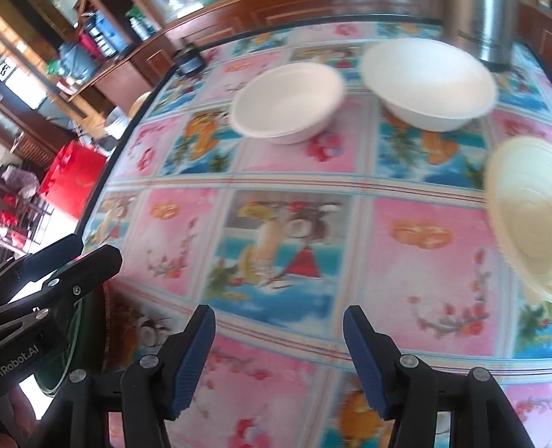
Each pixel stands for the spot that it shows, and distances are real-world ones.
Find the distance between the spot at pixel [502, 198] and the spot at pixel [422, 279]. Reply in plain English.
It's about 0.093 metres.
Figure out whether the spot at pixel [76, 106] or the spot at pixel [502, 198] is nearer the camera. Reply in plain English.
It looks like the spot at pixel [502, 198] is nearer.
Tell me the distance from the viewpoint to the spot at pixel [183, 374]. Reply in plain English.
Maybe 0.072 metres.
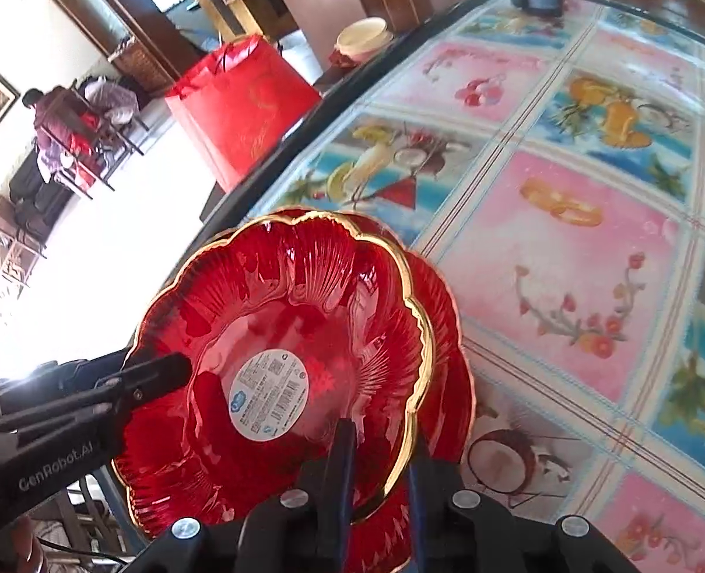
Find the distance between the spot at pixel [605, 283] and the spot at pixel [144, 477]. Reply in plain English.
It's about 0.254 metres.
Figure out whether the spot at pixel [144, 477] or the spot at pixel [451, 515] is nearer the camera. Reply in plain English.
It looks like the spot at pixel [451, 515] is nearer.
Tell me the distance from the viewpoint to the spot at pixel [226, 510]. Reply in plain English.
Maybe 0.133 metres.
